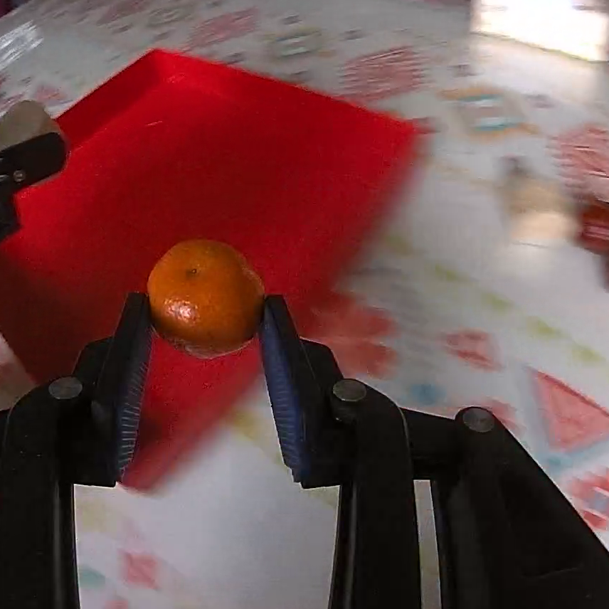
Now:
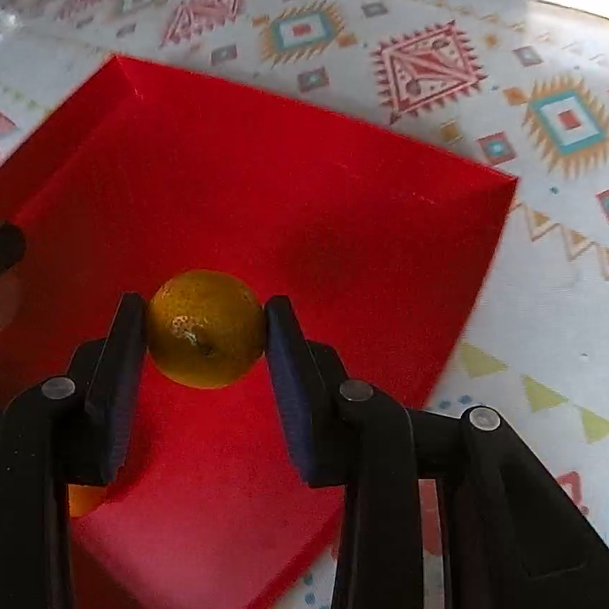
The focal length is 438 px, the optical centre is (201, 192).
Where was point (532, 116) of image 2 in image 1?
[459, 107]
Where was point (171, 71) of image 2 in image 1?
[198, 62]
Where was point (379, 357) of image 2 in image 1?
[327, 237]
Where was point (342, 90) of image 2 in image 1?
[319, 85]
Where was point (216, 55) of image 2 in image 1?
[229, 58]
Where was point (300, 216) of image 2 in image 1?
[280, 156]
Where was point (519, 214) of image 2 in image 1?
[434, 165]
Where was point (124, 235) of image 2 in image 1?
[155, 164]
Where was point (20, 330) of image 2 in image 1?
[68, 224]
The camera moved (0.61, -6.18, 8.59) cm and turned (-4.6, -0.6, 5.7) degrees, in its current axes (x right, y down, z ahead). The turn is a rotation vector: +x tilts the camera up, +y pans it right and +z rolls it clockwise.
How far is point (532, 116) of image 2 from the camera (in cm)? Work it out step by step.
Same point in image 1: (459, 107)
Lens distortion: too large to triangulate
Depth by eye ~ 18.2 cm
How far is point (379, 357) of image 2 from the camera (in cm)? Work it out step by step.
Same point in image 1: (327, 237)
Lens distortion: too large to triangulate
Depth by eye ~ 14.4 cm
